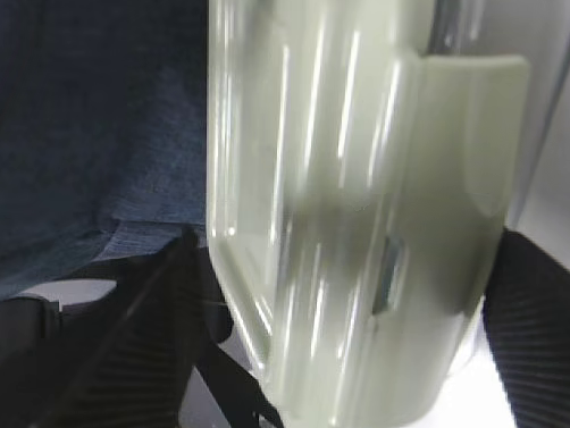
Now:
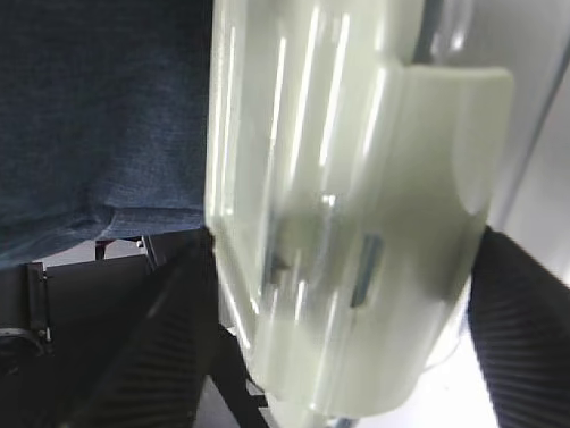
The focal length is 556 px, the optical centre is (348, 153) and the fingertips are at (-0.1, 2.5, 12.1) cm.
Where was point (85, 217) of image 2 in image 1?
[91, 228]
